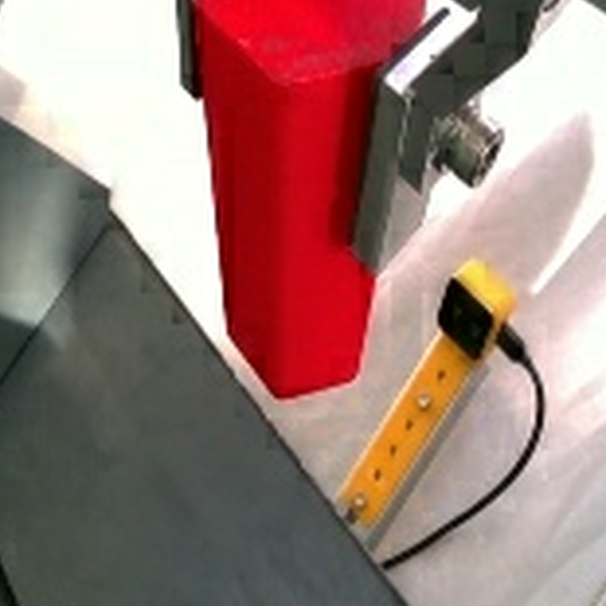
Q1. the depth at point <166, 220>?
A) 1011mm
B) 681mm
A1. B) 681mm

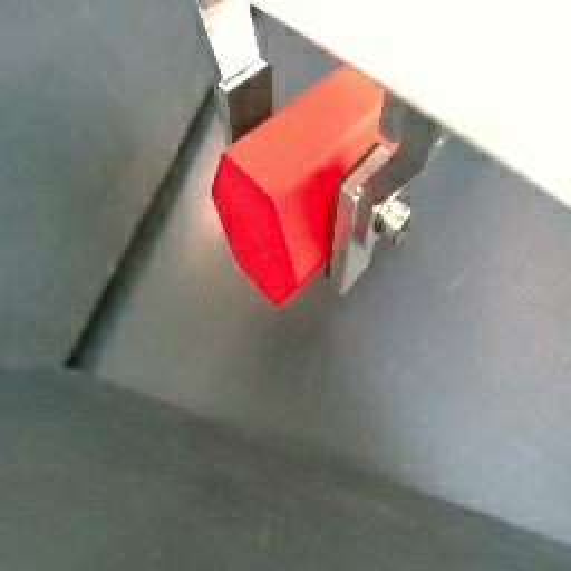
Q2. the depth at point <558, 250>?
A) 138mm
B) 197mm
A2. B) 197mm

